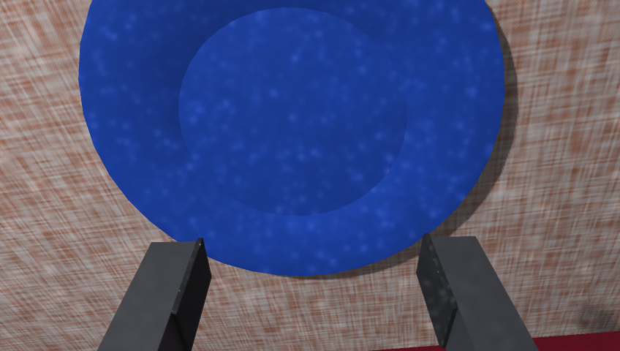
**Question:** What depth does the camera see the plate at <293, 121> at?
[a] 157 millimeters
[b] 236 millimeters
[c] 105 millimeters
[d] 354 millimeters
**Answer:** [b]

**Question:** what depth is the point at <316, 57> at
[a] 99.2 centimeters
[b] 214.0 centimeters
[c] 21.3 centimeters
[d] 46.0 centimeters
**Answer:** [c]

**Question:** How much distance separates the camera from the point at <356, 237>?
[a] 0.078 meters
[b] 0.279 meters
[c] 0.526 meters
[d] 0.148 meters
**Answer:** [b]

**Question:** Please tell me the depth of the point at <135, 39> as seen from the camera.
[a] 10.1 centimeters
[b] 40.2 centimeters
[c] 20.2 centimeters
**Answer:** [c]

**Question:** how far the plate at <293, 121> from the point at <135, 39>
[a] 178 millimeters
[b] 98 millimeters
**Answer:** [b]

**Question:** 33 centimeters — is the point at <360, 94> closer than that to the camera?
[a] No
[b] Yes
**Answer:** [b]

